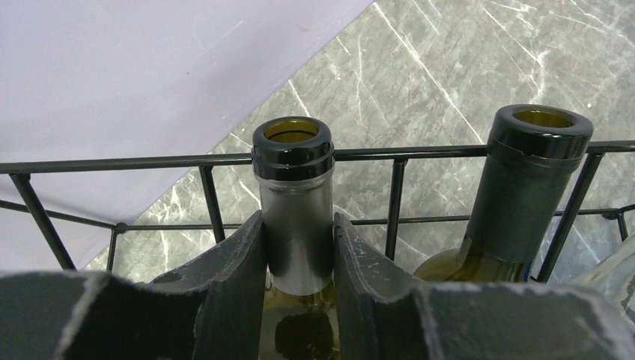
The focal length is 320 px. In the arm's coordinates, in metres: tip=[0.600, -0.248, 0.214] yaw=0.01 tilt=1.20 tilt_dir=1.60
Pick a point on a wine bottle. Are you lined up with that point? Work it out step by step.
Wine bottle: at (538, 134)
Going straight down, the gripper lands at: (303, 219)
Gap right in the picture ≈ 0.082 m
Gap up in the picture ≈ 0.019 m
Picture right, in the arm's axes = (cos(yaw), sin(yaw)) = (cos(0.01), sin(0.01)) = (1.000, 0.010)
Picture up, in the arm's axes = (-sin(yaw), cos(yaw)) = (-0.010, 1.000)
Move = gap right · picture right + gap up · picture up = 0.082 · (1.000, 0.010) + 0.019 · (-0.010, 1.000) = (0.082, 0.020) m
Goal = tip + move = (0.600, -0.248) + (0.082, 0.020) = (0.682, -0.228) m
Length of the move = √(0.082² + 0.020²) = 0.084 m
Lined up (within 0.02 m)? 0.084 ≥ 0.02, so no
